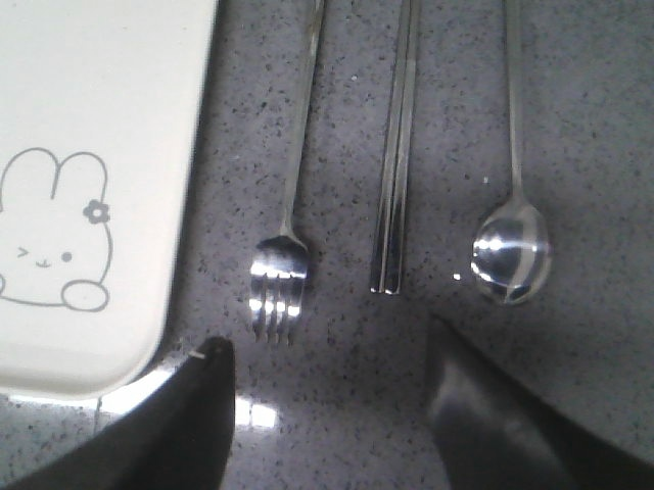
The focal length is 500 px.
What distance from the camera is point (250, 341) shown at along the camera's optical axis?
225 mm

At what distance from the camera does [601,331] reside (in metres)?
0.232

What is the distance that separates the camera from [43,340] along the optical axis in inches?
8.68

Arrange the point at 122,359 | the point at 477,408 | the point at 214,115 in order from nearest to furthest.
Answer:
the point at 477,408 → the point at 122,359 → the point at 214,115

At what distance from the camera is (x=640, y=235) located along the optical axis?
9.44 inches

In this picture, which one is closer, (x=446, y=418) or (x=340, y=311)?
(x=446, y=418)

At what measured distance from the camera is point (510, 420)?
77 millimetres

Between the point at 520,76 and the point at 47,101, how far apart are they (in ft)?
0.743

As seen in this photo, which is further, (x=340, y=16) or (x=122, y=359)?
(x=340, y=16)

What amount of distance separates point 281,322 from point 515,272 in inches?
4.35

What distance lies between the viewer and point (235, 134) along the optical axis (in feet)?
0.786

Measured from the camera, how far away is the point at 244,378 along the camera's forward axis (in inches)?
8.78

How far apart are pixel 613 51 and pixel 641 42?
0.053ft

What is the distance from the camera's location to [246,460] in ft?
0.716

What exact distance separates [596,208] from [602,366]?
0.240ft

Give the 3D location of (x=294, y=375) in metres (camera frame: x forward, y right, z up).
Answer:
(0.224, -0.013, -0.063)

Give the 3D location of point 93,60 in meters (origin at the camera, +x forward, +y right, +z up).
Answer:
(0.241, -0.109, 0.082)

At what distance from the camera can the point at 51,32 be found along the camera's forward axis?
9.53 inches

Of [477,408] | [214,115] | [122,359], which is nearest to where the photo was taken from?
[477,408]

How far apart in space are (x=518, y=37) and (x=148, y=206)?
7.71 inches

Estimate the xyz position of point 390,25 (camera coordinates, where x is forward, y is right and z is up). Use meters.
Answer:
(0.252, 0.033, 0.104)

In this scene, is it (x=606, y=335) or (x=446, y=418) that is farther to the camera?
(x=606, y=335)

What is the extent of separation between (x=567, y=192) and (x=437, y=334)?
0.165 m
